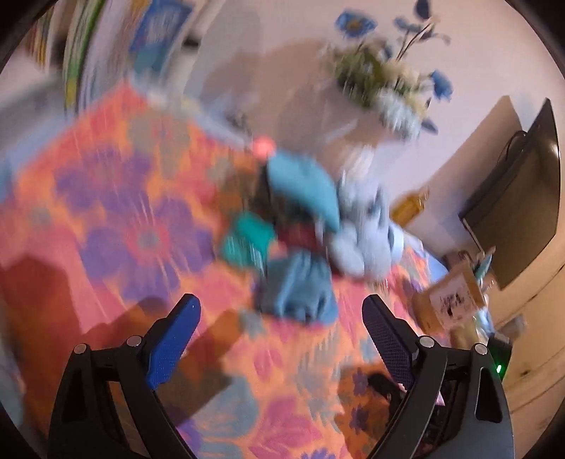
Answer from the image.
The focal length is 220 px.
farther-by pixel (x=274, y=139) vs pixel (x=335, y=144)	9 centimeters
lens-to-pixel (x=262, y=114) distance	39 centimeters
pixel (x=266, y=243) z distance from camera	19 centimeters
nearest pick (pixel (x=335, y=405), pixel (x=349, y=194))	pixel (x=335, y=405)
direct distance pixel (x=262, y=114)–pixel (x=224, y=201)	27 centimeters
point-to-point distance pixel (x=335, y=144)–pixel (x=349, y=194)	14 centimeters
